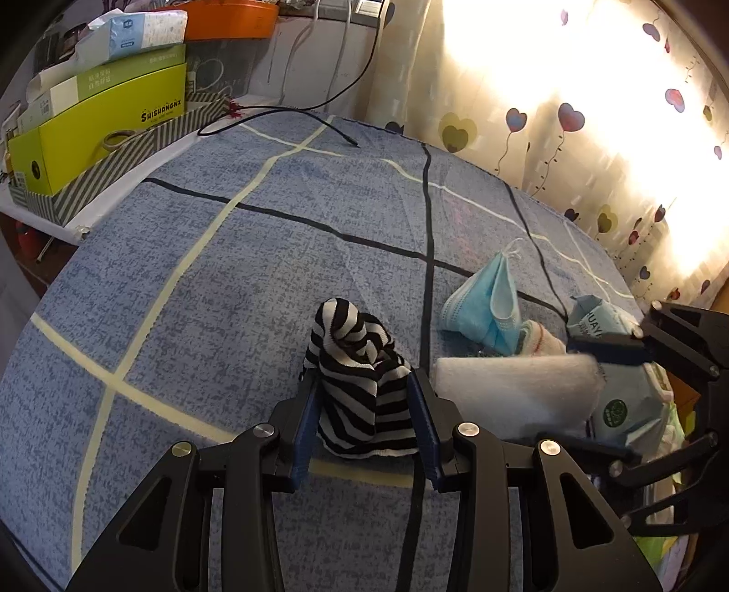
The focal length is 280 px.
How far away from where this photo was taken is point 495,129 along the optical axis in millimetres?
377

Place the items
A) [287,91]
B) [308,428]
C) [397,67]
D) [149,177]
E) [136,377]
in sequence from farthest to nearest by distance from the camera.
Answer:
1. [287,91]
2. [397,67]
3. [149,177]
4. [136,377]
5. [308,428]

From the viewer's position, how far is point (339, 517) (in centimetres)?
9.9

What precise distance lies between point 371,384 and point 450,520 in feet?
0.293

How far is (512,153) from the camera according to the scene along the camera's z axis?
41.3cm

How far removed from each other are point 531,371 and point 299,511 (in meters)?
0.131

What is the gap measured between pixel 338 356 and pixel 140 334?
0.373ft

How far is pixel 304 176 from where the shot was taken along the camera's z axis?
243 mm

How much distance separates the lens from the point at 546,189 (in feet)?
1.654

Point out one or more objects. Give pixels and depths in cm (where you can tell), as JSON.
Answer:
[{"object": "black-and-white striped cloth", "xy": [360, 364], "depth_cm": 10.9}, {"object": "pale wipes packet", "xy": [624, 410]}, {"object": "blue bedsheet", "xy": [205, 283], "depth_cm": 15.0}, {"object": "black cable", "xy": [319, 119]}, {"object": "heart-patterned curtain", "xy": [592, 137]}]

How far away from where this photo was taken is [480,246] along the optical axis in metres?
0.258

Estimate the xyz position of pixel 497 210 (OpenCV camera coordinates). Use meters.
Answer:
(0.185, -0.131, 0.337)

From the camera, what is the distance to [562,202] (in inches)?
19.46

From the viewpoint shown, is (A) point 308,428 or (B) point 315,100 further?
(B) point 315,100

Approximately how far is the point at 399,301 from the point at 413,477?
0.109 metres

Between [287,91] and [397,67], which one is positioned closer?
[397,67]

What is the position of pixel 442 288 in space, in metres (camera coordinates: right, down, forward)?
(0.059, -0.013, 0.202)

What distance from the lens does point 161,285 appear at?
0.454ft
